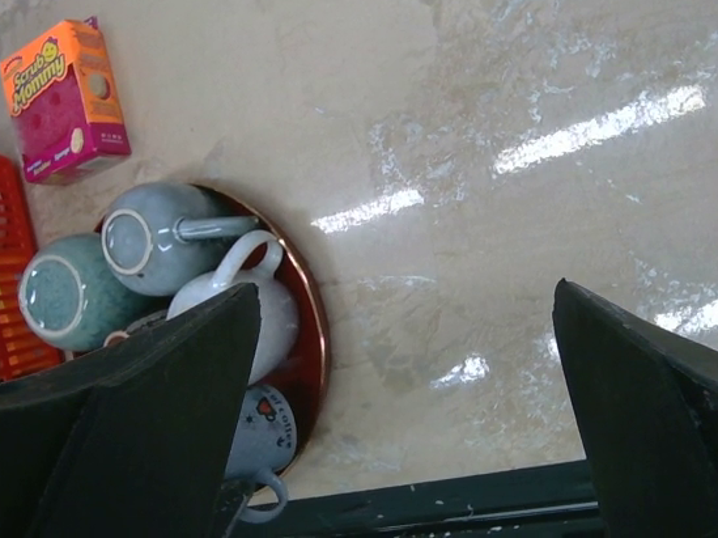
What's the sideways correction so the jaws line up with the mug at (263,447)?
0.111 meters to the left
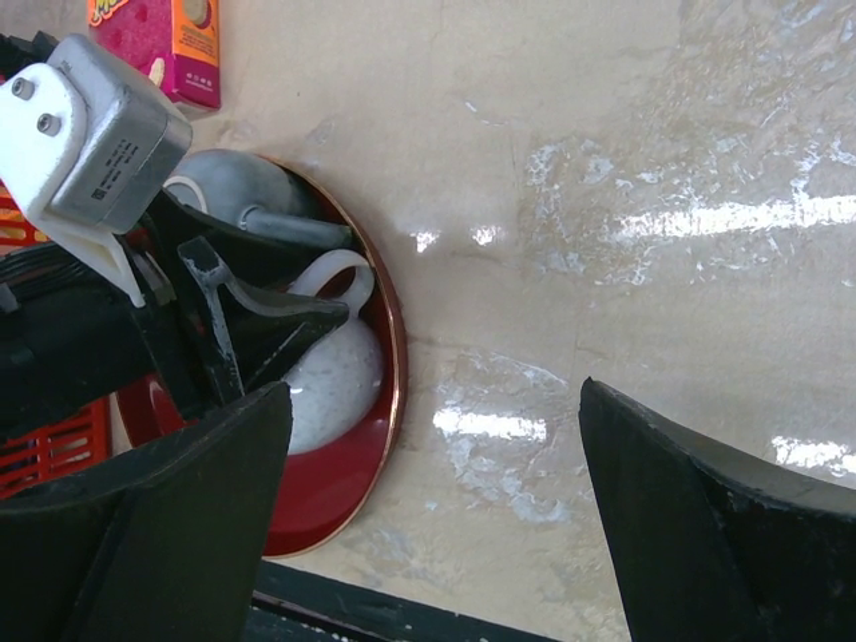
What's the sideways correction so the jaws line up with the white mug at (337,380)?
0.056 meters to the left
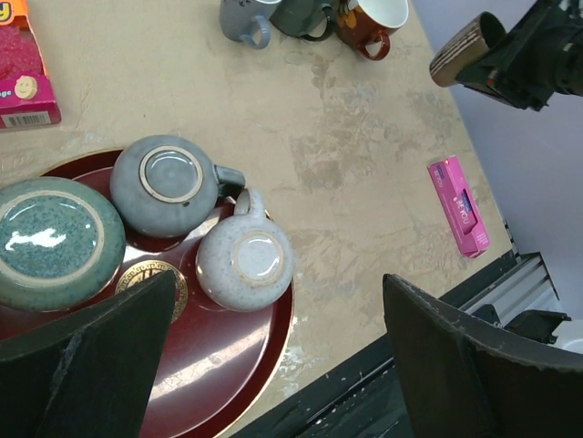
What's the sideways correction so the jaws line up with the mug handle at (260,22)?
0.034 meters to the left
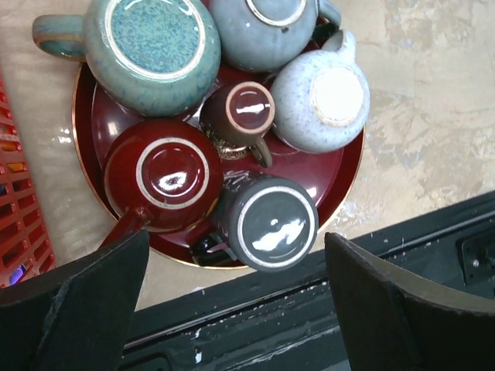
What's the sideways correction so the jaws line up with the dark red mug at (164,173)?
0.058 meters to the left
